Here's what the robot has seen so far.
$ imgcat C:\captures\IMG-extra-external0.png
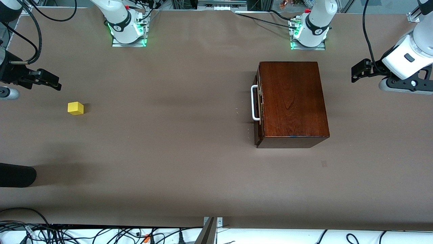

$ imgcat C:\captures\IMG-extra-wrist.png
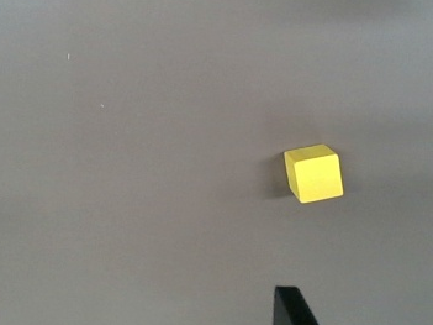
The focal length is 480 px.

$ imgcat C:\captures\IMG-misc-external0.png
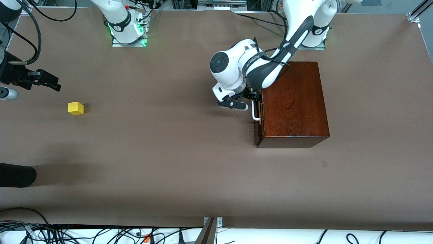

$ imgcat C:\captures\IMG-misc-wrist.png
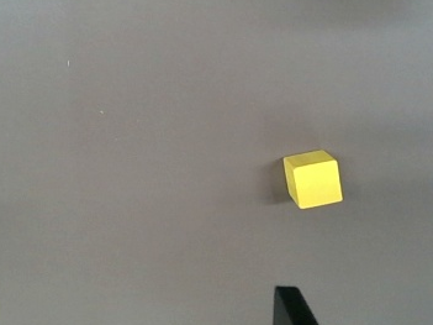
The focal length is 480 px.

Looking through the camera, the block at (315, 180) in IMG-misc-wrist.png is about 21.5 inches away.
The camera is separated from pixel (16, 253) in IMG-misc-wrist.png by 23.1 inches.
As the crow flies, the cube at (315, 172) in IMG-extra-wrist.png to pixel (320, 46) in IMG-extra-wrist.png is 5.6 inches.
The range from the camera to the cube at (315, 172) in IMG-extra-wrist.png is 21.4 inches.
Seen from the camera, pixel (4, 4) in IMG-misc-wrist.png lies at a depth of 19.9 inches.
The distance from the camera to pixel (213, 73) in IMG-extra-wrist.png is 21.5 inches.
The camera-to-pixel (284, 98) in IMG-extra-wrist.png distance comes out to 22.1 inches.
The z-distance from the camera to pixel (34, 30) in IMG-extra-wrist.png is 20.2 inches.
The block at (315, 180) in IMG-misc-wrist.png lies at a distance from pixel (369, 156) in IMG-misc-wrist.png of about 3.6 inches.
